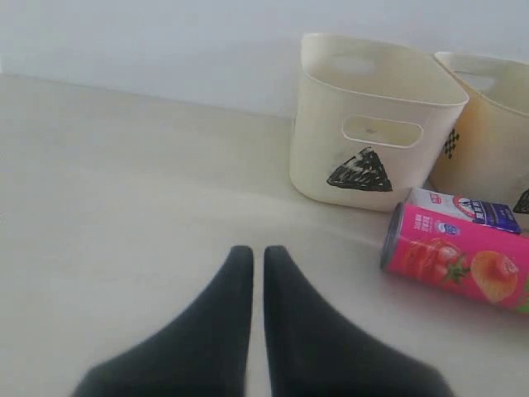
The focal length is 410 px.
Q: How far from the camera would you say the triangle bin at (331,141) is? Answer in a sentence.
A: The triangle bin at (331,141) lies at roughly 42.2 centimetres from the camera.
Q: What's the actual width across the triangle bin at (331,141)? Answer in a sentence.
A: The width of the triangle bin at (331,141) is 15.6 centimetres.
